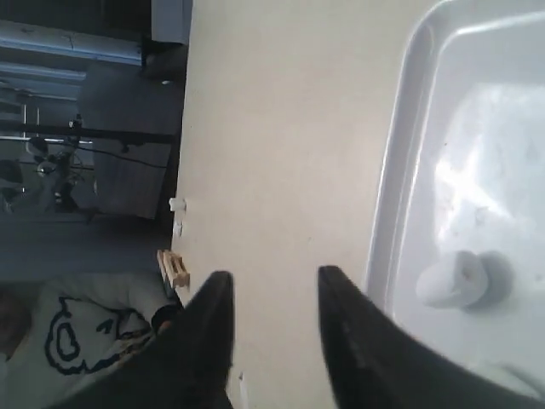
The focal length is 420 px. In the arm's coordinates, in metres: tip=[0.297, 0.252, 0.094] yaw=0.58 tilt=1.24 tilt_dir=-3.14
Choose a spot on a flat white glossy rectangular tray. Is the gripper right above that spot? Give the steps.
Flat white glossy rectangular tray: at (409, 170)
Spot straight below the gripper: (540, 299)
Gap right in the image ≈ -0.066 m
Gap up in the image ≈ 0.065 m
Image right, in the arm's axes = (cos(yaw), sin(yaw)) = (cos(0.58), sin(0.58)) = (0.836, 0.548)
Image up, in the arm's axes = (-sin(yaw), cos(yaw)) = (-0.548, 0.836)
Move = gap right · image right + gap up · image up = -0.066 · (0.836, 0.548) + 0.065 · (-0.548, 0.836) = (-0.091, 0.018) m
New position = tip + move = (0.297, 0.252) + (-0.091, 0.018) = (0.206, 0.270) m
Length of the move = √((-0.091)² + 0.018²) = 0.093 m
Lined up (within 0.02 m)? 0.093 ≥ 0.02, so no
